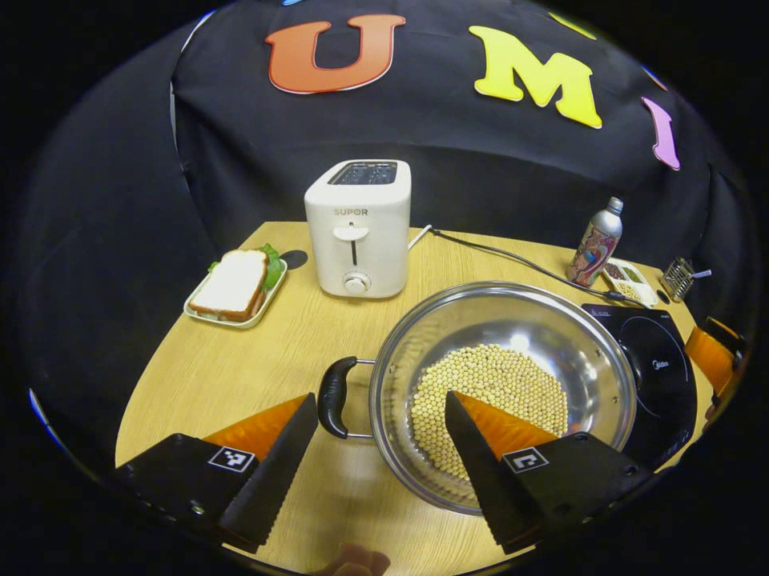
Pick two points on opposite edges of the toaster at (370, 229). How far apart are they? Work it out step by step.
True span: about 10.9 cm
Edge pixels: (309, 229), (408, 229)
Span in the image = 408 - 309 = 99 px
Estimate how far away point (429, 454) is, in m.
0.184
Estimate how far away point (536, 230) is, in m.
0.551
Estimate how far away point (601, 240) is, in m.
0.296
